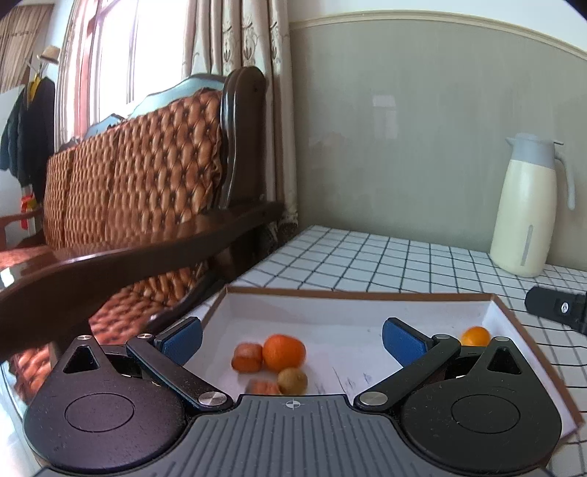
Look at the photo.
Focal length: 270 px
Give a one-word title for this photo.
Fruit
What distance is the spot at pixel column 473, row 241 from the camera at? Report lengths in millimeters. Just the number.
545
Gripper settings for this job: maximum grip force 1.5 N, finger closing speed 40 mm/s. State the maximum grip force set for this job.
The maximum grip force is set to 1.5 N.
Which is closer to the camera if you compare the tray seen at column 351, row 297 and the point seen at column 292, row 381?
point seen at column 292, row 381
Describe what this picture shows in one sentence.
A black gripper with blue-edged fingertips is in front of a white bin holding a few round fruit-like items, on a checked tabletop beside a brown padded bench and a pale jug.
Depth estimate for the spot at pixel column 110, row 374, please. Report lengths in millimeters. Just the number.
61
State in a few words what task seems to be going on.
Picking fruit from a bin
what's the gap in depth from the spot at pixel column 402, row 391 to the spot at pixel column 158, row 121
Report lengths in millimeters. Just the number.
557
